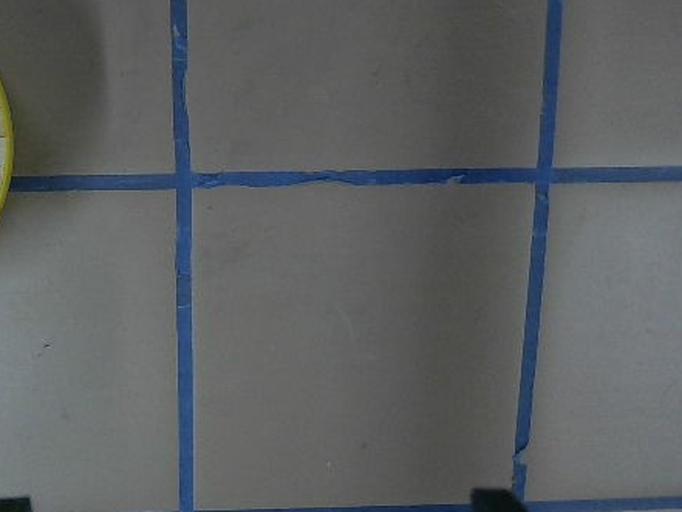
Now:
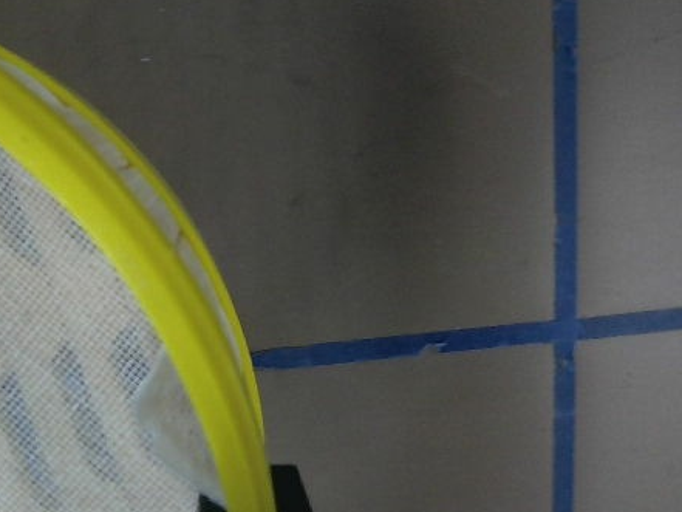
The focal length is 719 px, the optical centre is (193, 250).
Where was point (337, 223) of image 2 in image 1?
[402, 90]
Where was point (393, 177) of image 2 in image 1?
[440, 62]
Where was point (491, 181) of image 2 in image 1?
[503, 70]
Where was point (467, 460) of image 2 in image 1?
[475, 261]
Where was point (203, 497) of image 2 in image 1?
on the gripper
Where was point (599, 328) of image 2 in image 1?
[569, 177]
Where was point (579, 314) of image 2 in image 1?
[556, 166]
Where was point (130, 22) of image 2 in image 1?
out of view
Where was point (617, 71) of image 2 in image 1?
[590, 5]
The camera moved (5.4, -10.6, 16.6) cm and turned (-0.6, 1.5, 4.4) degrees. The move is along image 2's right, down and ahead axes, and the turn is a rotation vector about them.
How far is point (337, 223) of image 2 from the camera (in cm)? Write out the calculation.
Same point in image 1: (402, 90)
Lens distortion: small
Corrected for the turn = (402, 90) rotated by (0.6, -1.5, -4.4) degrees = (369, 68)
Disparity in y = 68 - 223 = -155 px
Pixels from centre = 68 - 250 = -182 px
Depth = (focal length × move down - pixels from centre × move ahead) / disparity = (719 × (-10.6) - (-182) × 16.6) / (-155) = (-7621.4 - (-3021.2)) / (-155) = -4600.2 / (-155) = 29.7 cm
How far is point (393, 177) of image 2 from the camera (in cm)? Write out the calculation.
Same point in image 1: (440, 62)
Lens distortion: small
Corrected for the turn = (440, 62) rotated by (0.6, -1.5, -4.4) degrees = (405, 38)
Disparity in y = 38 - 177 = -139 px
Pixels from centre = 38 - 250 = -212 px
Depth = (focal length × move down - pixels from centre × move ahead) / disparity = (719 × (-10.6) - (-212) × 16.6) / (-139) = (-7621.4 - (-3519.2)) / (-139) = -4102.2 / (-139) = 29.5 cm
